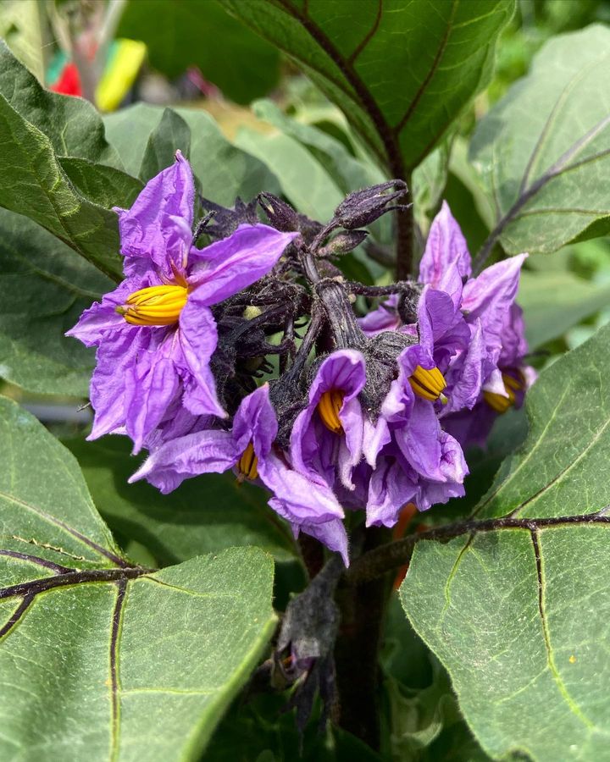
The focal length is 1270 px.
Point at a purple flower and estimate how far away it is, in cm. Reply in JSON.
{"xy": [166, 309], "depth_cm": 22.2}
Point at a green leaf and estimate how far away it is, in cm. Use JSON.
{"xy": [180, 510], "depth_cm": 29.4}
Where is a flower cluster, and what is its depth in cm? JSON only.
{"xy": [326, 400], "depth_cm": 22.4}
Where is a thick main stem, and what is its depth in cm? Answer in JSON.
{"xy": [360, 651], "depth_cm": 28.5}
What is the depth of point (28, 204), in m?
0.239
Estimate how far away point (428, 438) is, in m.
0.227
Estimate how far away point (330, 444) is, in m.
0.228
